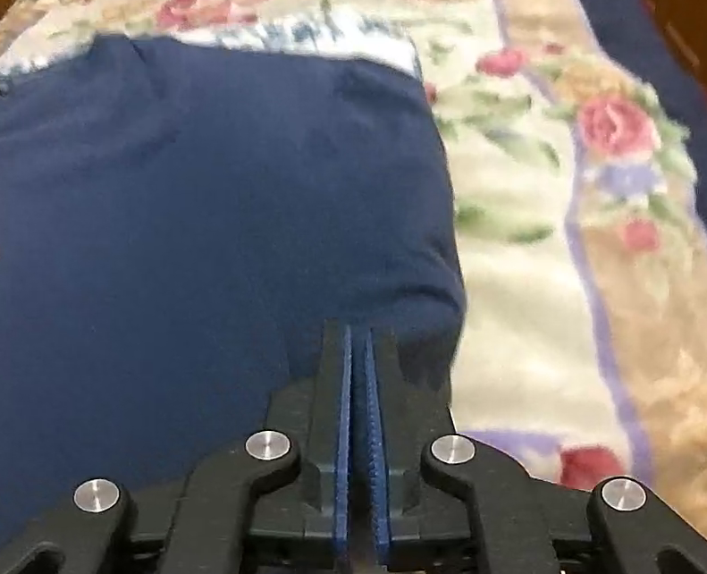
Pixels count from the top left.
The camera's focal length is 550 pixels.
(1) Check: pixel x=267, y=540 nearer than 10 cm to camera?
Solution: Yes
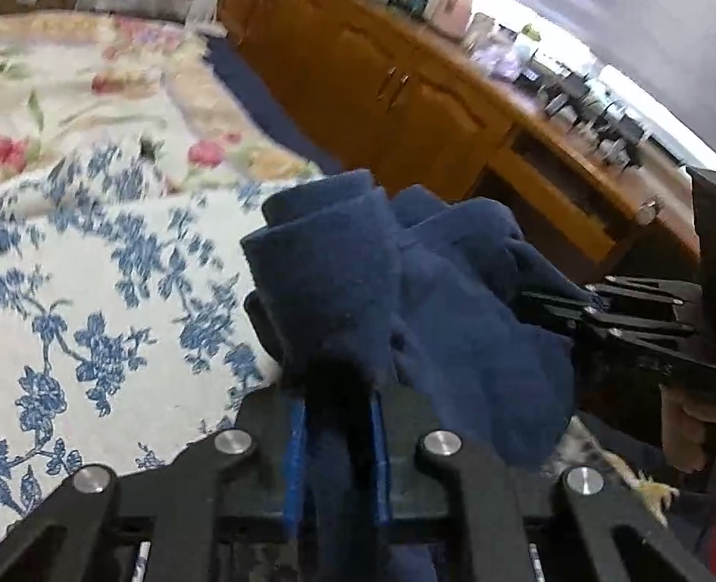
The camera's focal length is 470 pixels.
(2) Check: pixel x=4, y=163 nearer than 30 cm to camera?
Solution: No
